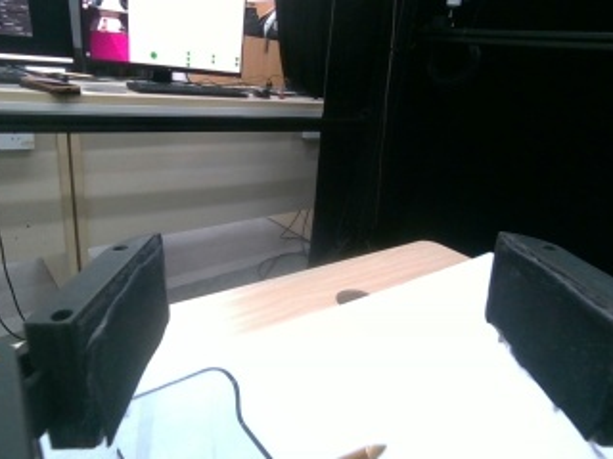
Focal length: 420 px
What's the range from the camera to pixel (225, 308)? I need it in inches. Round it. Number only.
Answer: 17
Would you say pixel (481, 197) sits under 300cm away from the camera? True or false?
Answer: true
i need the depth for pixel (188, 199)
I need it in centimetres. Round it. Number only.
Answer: 158
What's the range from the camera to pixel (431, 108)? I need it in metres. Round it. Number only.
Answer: 1.47
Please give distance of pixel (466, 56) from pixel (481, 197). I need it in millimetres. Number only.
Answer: 458
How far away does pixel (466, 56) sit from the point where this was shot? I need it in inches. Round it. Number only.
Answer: 53
